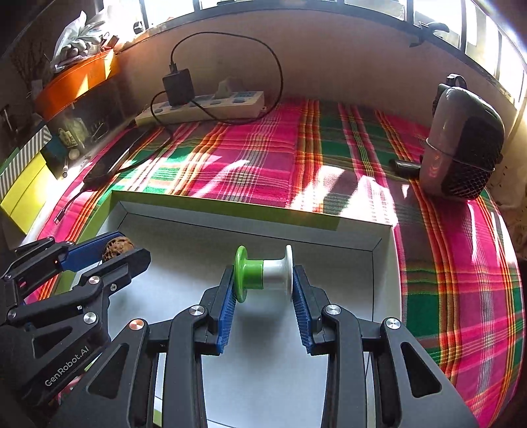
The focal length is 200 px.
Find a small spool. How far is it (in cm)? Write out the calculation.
Position in the image: (251, 274)
Endpoints: (234, 274), (292, 273)
Span in the image = √((292 - 234)² + (274 - 273)²) = 58 px
Actual span ≈ 3.0 cm
Distance from the camera = focal length · actual span / span in the image = 200 · 3.0 / 58 = 10.3 cm
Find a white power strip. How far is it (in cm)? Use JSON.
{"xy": [242, 104], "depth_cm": 27.3}
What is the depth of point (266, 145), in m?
0.237
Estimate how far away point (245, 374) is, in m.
0.097
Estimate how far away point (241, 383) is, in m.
0.094
